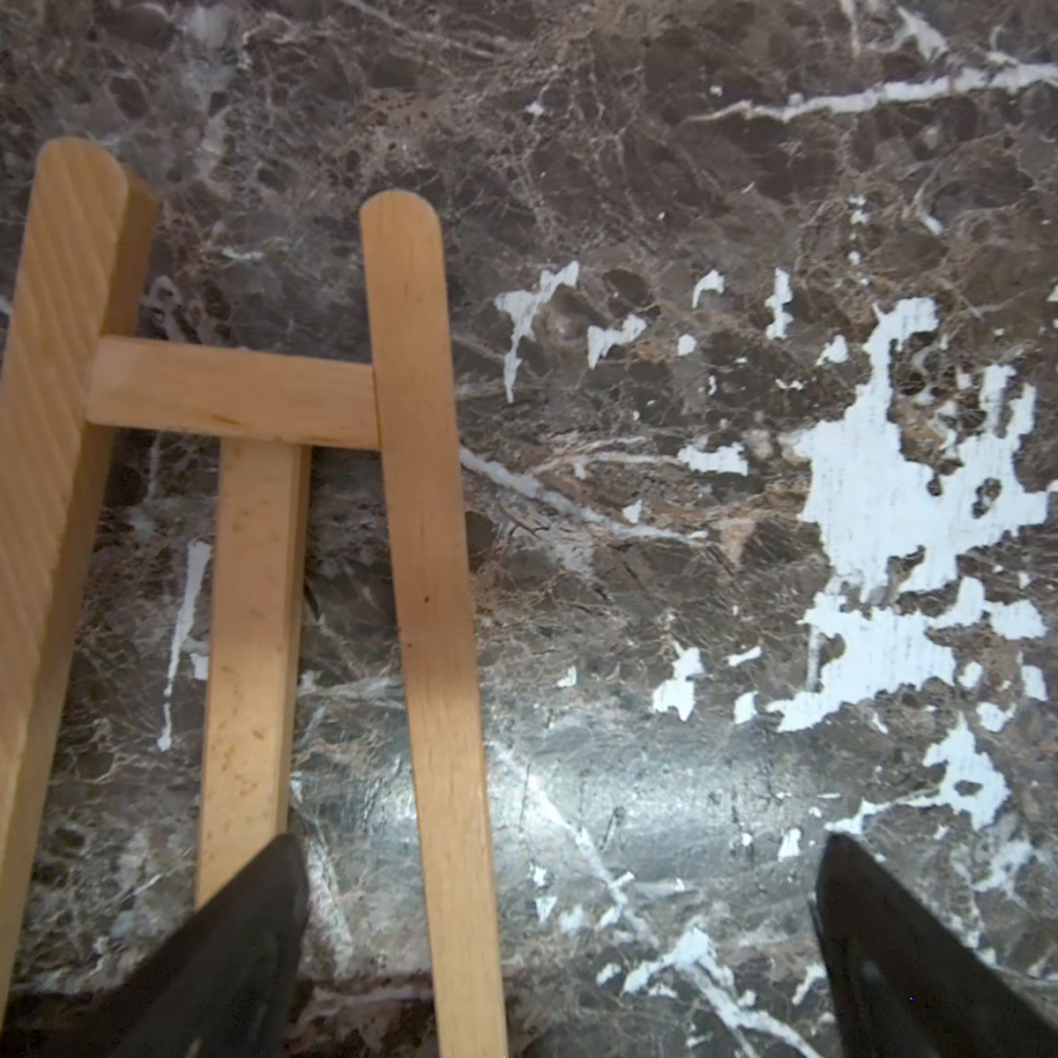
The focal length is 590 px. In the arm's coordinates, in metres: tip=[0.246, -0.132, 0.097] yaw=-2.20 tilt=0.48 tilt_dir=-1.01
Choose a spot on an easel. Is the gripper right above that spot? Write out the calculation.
Easel: pixel (87, 380)
Going straight down, the gripper lands at: (504, 696)
Offset right in the image ≈ -0.095 m
Offset up in the image ≈ 0.081 m
Image right, in the arm's axes = (cos(yaw), sin(yaw)) = (cos(-2.20), sin(-2.20)) = (-0.589, -0.808)
Image up, in the arm's axes = (-sin(yaw), cos(yaw)) = (0.808, -0.589)
Move = offset right × image right + offset up × image up = -0.095 × (-0.589, -0.808) + 0.081 × (0.808, -0.589) = (0.121, 0.029) m
Target = tip + move = (0.246, -0.132) + (0.121, 0.029) = (0.367, -0.103) m
Length of the move = √(0.121² + 0.029²) = 0.124 m
Lined up (within 0.02 m)? 0.124 ≥ 0.02, so no
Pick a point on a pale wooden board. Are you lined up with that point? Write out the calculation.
Pale wooden board: pixel (93, 207)
Going straight down, the gripper lands at: (504, 696)
Offset right in the image ≈ -0.091 m
Offset up in the image ≈ 0.115 m
Image right, in the arm's axes = (cos(yaw), sin(yaw)) = (cos(-2.20), sin(-2.20)) = (-0.589, -0.808)
Image up, in the arm's axes = (-sin(yaw), cos(yaw)) = (0.808, -0.589)
Move = offset right × image right + offset up × image up = -0.091 × (-0.589, -0.808) + 0.115 × (0.808, -0.589) = (0.147, 0.006) m
Target = tip + move = (0.246, -0.132) + (0.147, 0.006) = (0.393, -0.126) m
Length of the move = √(0.147² + 0.006²) = 0.147 m
Lined up (within 0.02 m)? 0.147 ≥ 0.02, so no
